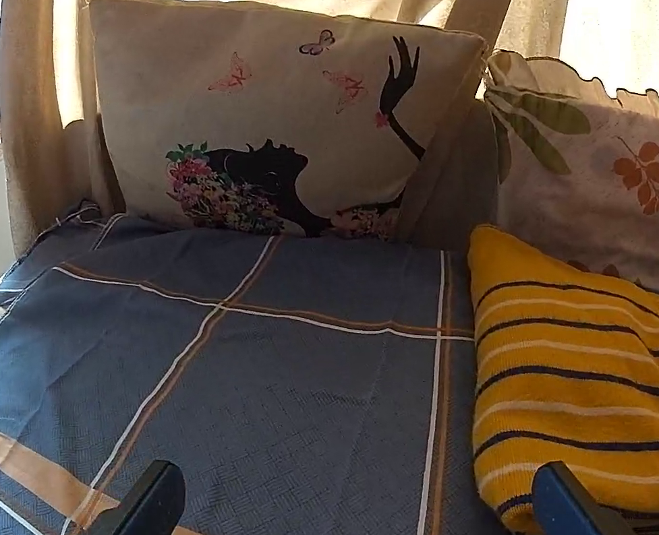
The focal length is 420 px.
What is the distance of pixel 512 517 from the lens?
0.454 ft

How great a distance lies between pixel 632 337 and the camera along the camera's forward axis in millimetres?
212

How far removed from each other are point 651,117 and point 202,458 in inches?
19.98

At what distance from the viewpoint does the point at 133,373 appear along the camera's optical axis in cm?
27.3

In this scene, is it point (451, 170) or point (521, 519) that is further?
point (451, 170)

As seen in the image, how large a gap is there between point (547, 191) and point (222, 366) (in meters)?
0.358

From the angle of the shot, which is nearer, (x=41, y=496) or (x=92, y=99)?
(x=41, y=496)

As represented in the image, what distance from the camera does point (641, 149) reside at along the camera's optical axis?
326 mm

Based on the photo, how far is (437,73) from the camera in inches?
12.51

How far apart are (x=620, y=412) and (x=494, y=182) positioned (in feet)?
1.029

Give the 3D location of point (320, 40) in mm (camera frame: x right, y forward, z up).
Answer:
(-11, 315, 194)

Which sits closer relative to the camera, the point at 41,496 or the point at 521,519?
the point at 521,519

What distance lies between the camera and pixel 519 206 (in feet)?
1.371

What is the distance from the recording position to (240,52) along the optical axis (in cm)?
32.6

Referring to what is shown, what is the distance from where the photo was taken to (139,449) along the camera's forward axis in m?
0.214

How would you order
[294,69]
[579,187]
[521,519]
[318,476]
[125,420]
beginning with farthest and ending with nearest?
[579,187] > [294,69] > [125,420] > [318,476] > [521,519]

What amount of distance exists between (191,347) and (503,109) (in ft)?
1.176

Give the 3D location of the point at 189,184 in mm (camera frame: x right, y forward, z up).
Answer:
(-146, 413, 90)

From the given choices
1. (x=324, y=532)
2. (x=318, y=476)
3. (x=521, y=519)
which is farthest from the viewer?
(x=318, y=476)

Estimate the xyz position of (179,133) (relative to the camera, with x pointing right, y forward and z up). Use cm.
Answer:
(-14.5, 37.1, 13.4)

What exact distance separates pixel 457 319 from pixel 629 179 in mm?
249

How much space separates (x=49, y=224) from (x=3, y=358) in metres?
0.269

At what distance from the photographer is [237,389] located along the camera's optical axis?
0.262 meters
